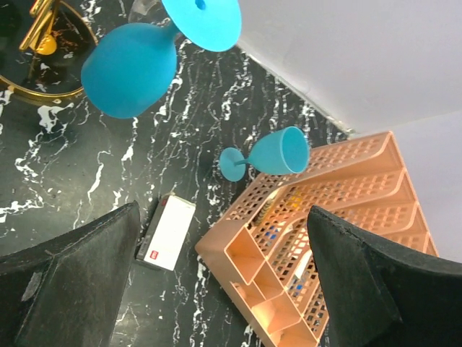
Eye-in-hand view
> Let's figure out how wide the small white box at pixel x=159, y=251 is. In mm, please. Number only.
62
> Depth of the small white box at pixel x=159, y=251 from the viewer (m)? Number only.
0.445
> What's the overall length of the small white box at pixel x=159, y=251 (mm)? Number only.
115
